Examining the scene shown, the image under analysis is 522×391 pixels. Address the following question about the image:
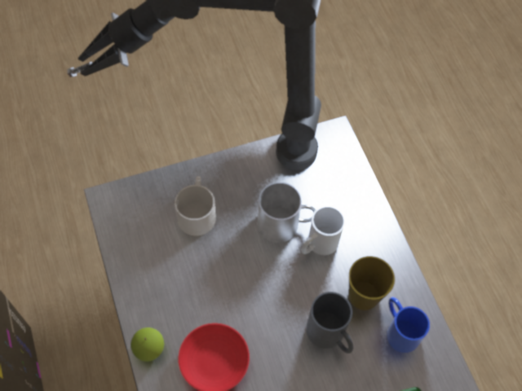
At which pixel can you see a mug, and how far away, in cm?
(326, 224), 155.1 cm

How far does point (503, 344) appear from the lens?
2.197 meters

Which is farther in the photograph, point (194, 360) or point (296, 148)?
point (296, 148)

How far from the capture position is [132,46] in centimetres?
145.2

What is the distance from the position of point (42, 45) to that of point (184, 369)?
173.0 cm

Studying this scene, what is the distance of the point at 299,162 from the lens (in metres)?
1.607

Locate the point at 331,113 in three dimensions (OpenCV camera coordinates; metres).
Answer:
(0.255, -0.296, 2.589)

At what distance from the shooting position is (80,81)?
262.6 centimetres

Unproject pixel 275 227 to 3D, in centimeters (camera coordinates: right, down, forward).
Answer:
(3.0, 6.7, 148.4)

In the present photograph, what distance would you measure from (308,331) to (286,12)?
0.619 meters

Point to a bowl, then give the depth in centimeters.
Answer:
(214, 358), 141.9 centimeters

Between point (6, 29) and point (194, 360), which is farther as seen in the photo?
point (6, 29)

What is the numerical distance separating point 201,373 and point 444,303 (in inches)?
43.15

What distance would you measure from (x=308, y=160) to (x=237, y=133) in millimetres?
957

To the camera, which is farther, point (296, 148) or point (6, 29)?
point (6, 29)

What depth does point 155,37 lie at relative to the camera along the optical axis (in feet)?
8.971

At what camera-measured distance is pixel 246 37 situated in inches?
108.14

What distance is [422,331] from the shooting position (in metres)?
1.423

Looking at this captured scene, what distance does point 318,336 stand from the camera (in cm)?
139.1
